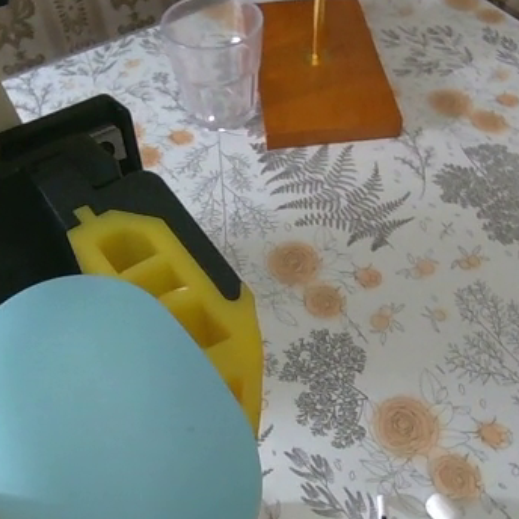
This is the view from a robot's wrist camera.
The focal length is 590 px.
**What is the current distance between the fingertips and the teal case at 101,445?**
0.030m.

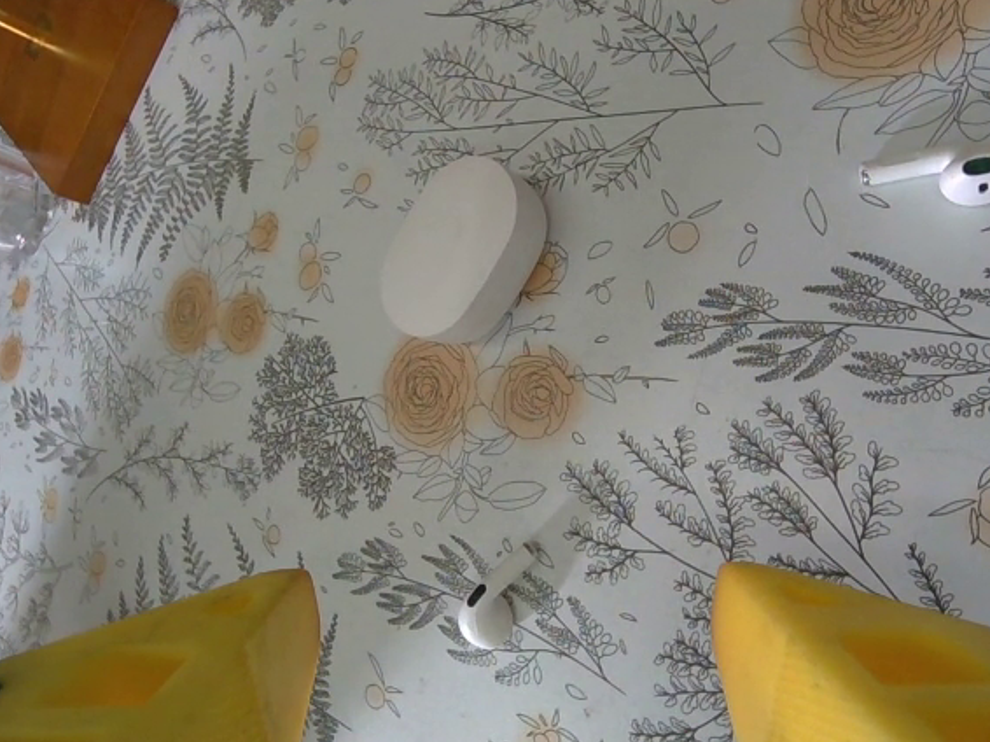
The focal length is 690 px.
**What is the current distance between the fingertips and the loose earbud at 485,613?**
0.114m.

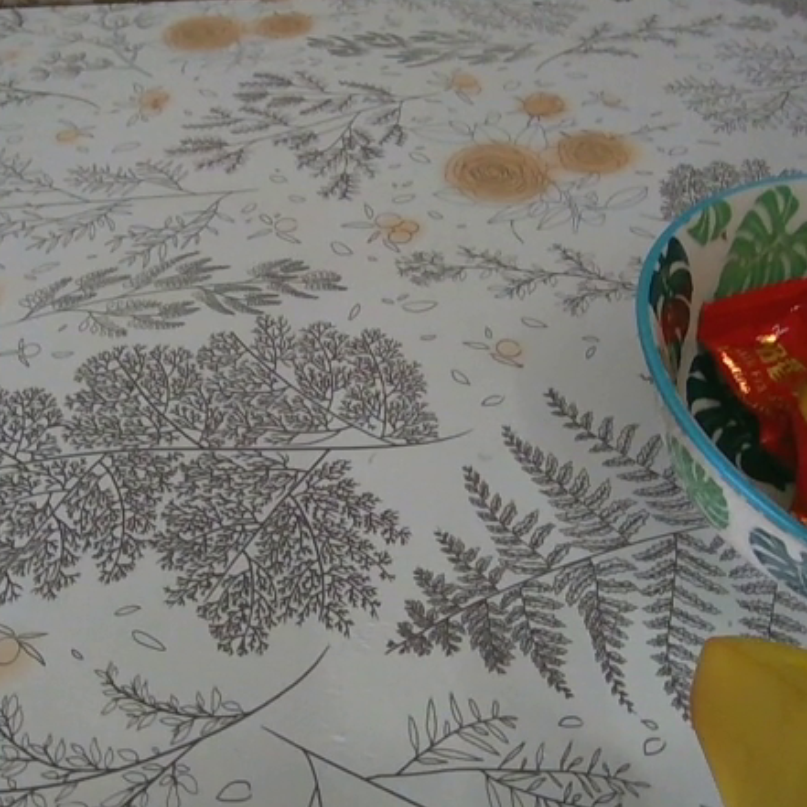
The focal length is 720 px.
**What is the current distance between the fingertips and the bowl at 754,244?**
0.156m.

